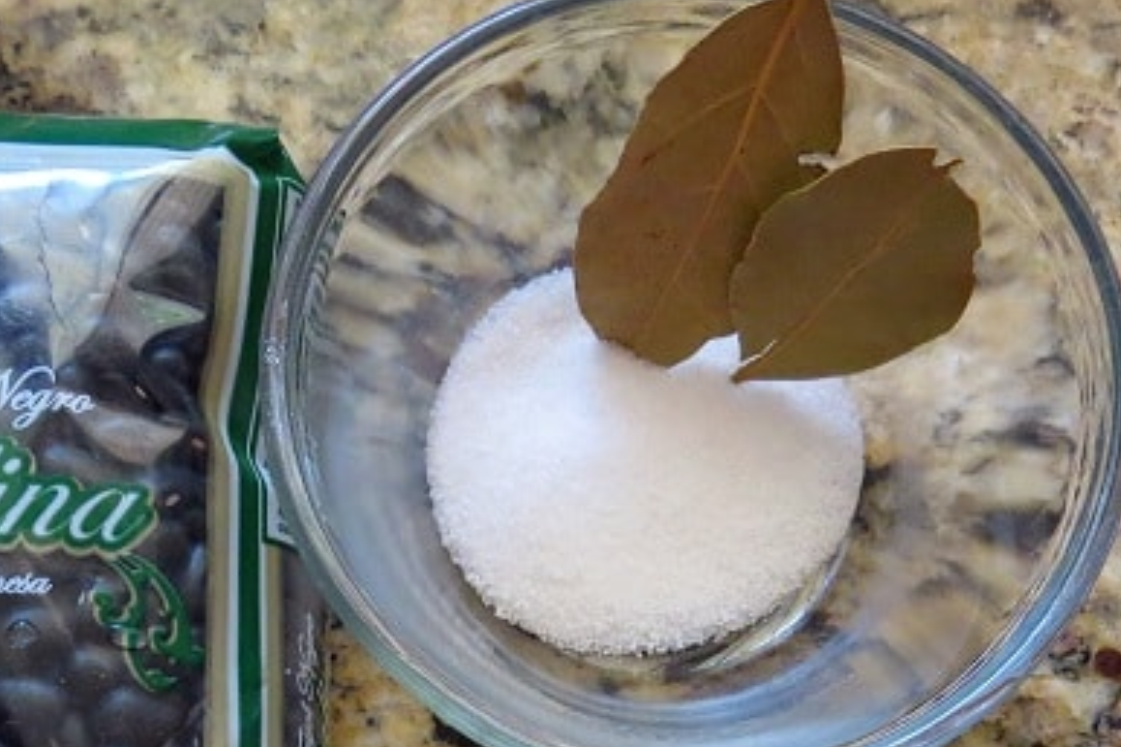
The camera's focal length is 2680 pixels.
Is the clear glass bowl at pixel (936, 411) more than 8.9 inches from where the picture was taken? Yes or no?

Yes.

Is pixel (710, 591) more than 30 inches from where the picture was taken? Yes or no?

No.

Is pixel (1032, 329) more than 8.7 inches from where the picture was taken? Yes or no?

Yes.

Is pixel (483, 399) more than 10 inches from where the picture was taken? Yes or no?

Yes.

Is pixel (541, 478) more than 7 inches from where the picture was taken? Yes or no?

Yes.

